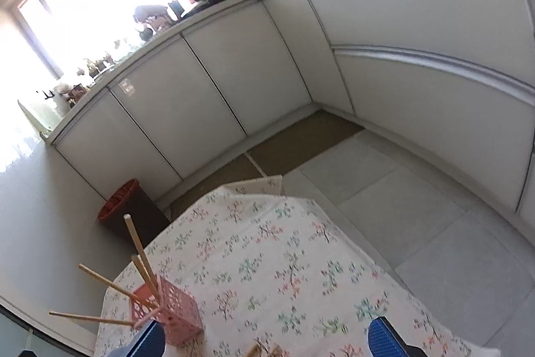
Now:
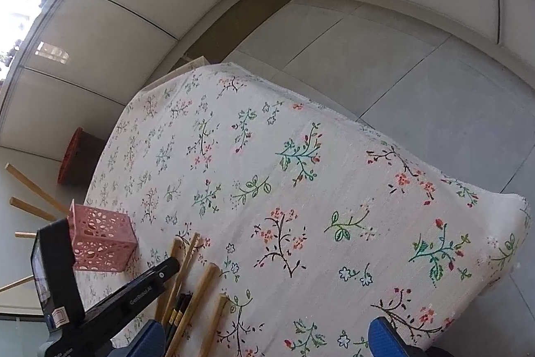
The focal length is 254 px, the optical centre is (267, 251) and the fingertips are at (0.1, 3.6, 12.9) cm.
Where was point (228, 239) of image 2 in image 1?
out of view
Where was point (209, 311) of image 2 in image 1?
out of view
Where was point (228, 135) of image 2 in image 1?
[317, 277]
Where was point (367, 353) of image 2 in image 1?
out of view
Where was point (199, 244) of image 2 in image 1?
[277, 353]
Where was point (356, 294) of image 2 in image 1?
out of view
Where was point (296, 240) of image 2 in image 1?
out of view
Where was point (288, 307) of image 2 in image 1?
out of view
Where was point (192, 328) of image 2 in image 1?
out of view
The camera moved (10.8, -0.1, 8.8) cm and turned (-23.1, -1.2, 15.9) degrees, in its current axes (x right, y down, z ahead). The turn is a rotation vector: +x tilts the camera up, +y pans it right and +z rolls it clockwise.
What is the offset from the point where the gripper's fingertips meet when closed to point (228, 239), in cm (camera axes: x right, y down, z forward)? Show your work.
In image 1: out of view, so can't triangulate
Depth by eye ~ 23.0 cm
Right of the camera = (x - centre x) * depth / focal length = (228 - 267) * 23.0 / 254 = -3.5 cm
Down from the camera = (y - centre y) * depth / focal length = (239 - 251) * 23.0 / 254 = -1.1 cm
Offset = (right, down, depth) - fingertips = (-3.5, -1.1, 23.0) - (0.1, 3.6, 12.9) = (-3.6, -4.7, 10.1) cm
If I closed now, would that point be between the fingertips? no
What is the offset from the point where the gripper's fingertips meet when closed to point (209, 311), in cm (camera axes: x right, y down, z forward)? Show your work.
In image 1: out of view, so can't triangulate
Depth by eye ~ 23.5 cm
Right of the camera ~ -5.6 cm
Down from the camera ~ 5.7 cm
Offset = (right, down, depth) - fingertips = (-5.6, 5.7, 23.5) - (0.1, 3.6, 12.9) = (-5.7, 2.1, 10.6) cm
If I closed now, would that point be between the fingertips? no
